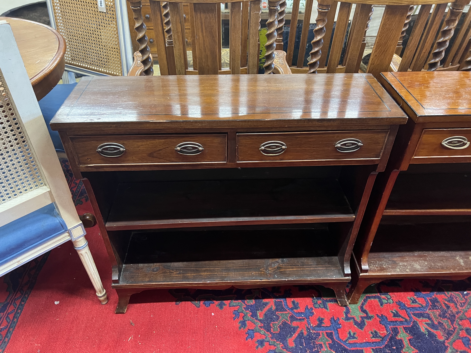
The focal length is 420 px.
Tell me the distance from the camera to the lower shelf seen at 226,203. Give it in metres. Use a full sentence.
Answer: Along the camera's viewing axis, the lower shelf seen at 226,203 is 1.27 meters out.
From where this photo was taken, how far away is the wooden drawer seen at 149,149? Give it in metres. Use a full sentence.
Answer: The image puts the wooden drawer seen at 149,149 at a depth of 1.03 meters.
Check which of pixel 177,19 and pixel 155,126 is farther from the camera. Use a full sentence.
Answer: Between pixel 177,19 and pixel 155,126, the greater distance from the camera belongs to pixel 177,19.
